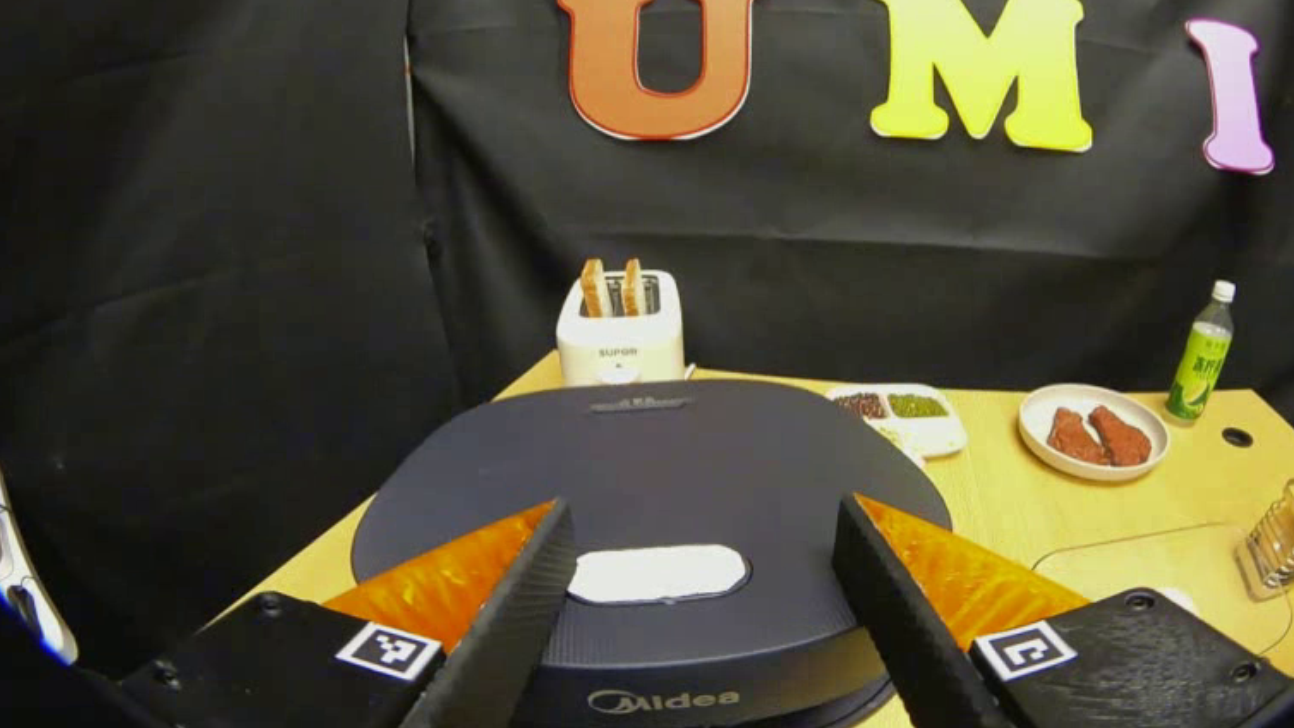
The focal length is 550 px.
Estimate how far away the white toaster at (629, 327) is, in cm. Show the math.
True size ≈ 13.6 cm
Endpoints: (556, 332), (681, 324)
Apparent size = √((681 − 556)² + (332 − 324)²) = 125 px
Depth = focal length × true size ÷ apparent size = 550 × 13.6 ÷ 125 = 59.8 cm
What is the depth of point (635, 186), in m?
0.83
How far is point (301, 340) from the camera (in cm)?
69.0
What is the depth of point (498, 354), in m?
0.98
